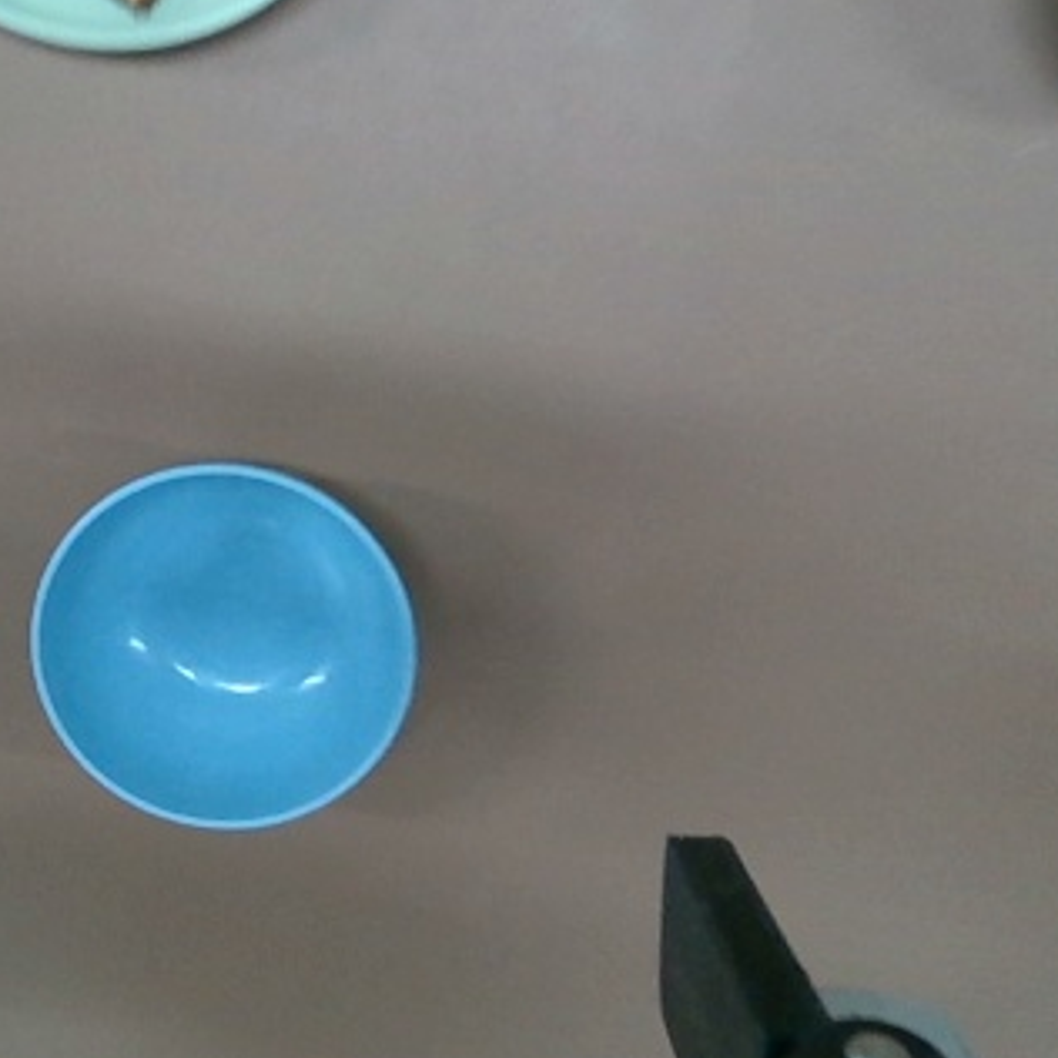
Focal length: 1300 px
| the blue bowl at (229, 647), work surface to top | 46 mm. |
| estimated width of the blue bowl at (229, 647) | 135 mm. |
